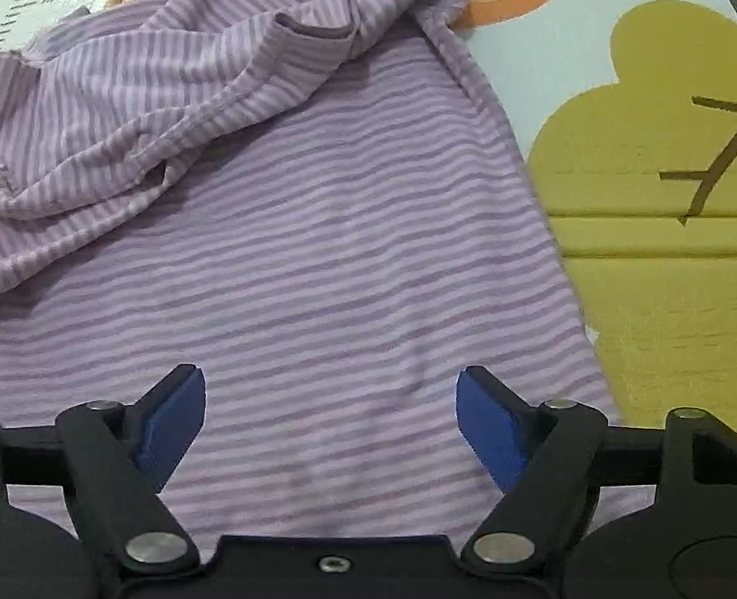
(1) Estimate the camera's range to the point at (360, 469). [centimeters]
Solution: 25.2 cm
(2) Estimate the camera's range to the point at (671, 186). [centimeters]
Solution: 29.7 cm
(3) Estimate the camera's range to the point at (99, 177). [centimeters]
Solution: 30.4 cm
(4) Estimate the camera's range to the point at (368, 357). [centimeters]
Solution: 26.8 cm
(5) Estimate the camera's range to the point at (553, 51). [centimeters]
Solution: 33.6 cm
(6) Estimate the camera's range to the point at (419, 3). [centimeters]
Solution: 32.4 cm
